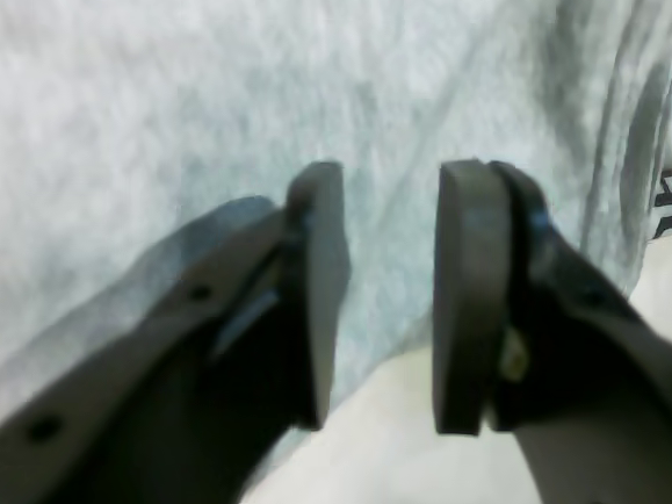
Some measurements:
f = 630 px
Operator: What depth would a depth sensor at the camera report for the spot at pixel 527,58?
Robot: About 234 millimetres.
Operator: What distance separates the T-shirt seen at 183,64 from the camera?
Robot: I'd say 179 millimetres.
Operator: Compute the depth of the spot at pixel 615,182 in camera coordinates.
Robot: Roughly 254 millimetres.
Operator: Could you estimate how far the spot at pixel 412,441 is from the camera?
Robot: Roughly 256 millimetres.
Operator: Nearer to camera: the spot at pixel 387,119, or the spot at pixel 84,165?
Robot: It's the spot at pixel 84,165.
